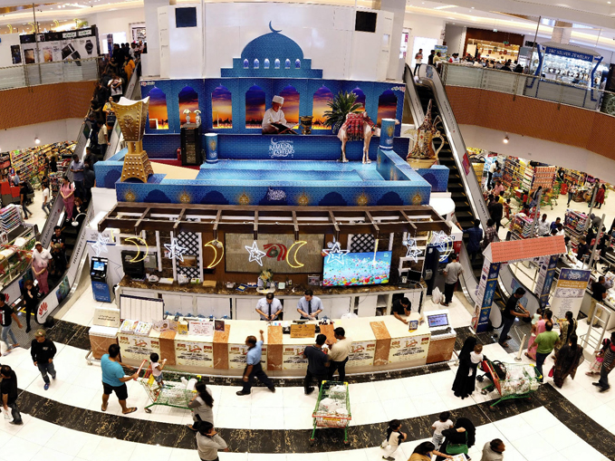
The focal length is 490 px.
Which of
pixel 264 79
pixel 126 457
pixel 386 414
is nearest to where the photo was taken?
pixel 126 457

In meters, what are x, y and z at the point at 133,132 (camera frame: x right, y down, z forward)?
(-4.00, -2.25, 10.88)

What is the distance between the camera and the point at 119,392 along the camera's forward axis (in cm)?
792

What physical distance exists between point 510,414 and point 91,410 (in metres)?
7.27

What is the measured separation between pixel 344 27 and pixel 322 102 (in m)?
2.23

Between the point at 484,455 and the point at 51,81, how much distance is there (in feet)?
61.4

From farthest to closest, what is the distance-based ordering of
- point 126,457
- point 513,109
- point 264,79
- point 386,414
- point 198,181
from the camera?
point 513,109
point 264,79
point 198,181
point 386,414
point 126,457

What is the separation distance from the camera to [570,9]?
2147cm

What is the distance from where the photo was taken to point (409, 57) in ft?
109

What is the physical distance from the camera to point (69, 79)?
60.1ft

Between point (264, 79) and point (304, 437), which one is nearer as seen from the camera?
point (304, 437)

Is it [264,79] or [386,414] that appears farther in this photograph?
[264,79]

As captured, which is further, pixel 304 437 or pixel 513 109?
pixel 513 109

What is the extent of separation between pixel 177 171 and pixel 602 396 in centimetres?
1014

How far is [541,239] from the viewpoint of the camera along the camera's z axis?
34.0 ft

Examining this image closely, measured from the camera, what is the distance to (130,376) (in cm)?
778

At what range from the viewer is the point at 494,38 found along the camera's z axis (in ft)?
108

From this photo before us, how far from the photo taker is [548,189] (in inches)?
822

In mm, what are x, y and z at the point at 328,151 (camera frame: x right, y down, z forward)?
(580, -2382, 14997)

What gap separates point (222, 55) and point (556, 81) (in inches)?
438

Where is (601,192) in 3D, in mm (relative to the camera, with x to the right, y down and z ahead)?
(11599, -1511, 21006)

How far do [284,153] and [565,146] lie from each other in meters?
10.0

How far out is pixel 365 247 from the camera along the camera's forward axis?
1109 centimetres
